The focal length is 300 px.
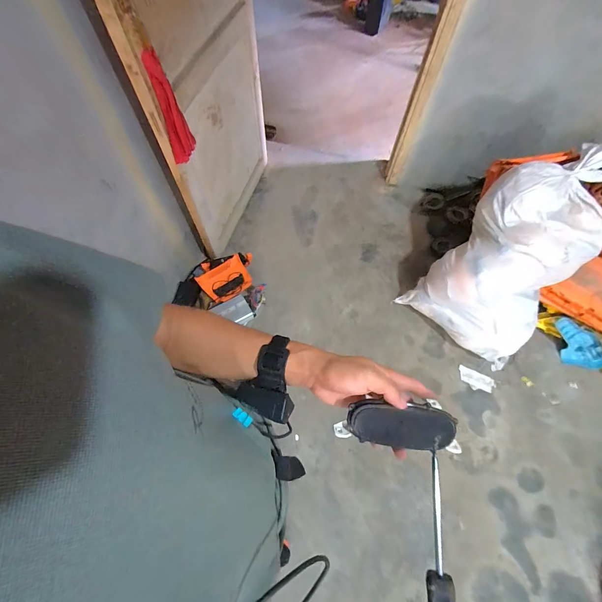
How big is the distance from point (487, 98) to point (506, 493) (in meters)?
1.680

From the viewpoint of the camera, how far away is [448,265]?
49.87 inches

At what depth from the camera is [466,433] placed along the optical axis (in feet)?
4.386

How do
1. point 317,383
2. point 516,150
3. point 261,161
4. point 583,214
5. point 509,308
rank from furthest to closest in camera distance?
1. point 261,161
2. point 516,150
3. point 509,308
4. point 583,214
5. point 317,383

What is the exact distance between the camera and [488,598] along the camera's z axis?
1085mm

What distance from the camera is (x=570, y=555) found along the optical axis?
3.541 feet

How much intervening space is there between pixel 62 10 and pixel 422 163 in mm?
1592

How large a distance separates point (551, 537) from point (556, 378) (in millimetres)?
661

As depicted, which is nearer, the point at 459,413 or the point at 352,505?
the point at 352,505

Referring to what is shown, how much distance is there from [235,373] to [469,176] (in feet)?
5.840

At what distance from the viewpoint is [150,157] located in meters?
1.097

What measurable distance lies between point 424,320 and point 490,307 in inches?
12.49

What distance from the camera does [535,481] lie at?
3.951 feet

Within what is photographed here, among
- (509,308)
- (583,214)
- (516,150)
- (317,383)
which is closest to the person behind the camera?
(317,383)

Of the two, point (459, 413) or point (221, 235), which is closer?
point (459, 413)

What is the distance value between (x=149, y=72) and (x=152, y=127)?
6.82 inches

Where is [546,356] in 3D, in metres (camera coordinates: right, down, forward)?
(1.200, 0.271, 1.463)

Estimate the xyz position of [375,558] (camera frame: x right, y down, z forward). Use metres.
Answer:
(0.280, 0.969, 1.123)

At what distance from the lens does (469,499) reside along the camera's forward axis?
46.35 inches

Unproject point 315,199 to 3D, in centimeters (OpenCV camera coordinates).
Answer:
(8.8, -63.6, 187.2)

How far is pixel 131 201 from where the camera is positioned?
1.118 m

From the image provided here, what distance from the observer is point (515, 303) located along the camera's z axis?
48.23 inches

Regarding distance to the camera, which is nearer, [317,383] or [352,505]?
[317,383]
